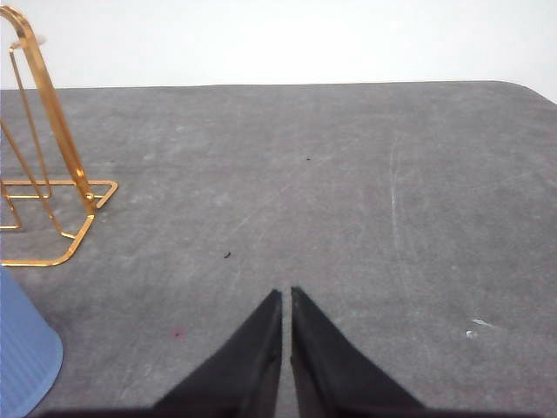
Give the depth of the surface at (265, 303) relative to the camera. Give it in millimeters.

114 mm

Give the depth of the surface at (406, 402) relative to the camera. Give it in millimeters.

68 mm

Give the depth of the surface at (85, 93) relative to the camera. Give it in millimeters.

656 mm

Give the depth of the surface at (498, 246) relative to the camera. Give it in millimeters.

315 mm

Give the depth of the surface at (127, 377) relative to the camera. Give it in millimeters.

225 mm

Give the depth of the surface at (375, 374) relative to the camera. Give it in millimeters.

77 mm

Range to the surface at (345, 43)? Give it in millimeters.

635 mm

